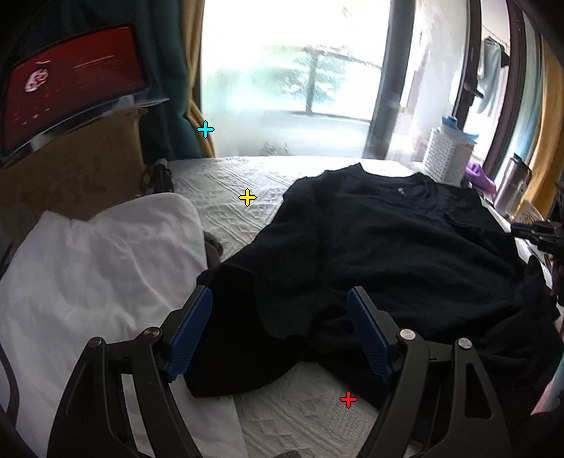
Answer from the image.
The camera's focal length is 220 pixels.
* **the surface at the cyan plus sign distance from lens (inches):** 14.0
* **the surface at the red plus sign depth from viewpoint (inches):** 4.8
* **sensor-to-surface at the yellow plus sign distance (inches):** 11.6
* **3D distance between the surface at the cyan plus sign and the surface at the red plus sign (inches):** 17.2
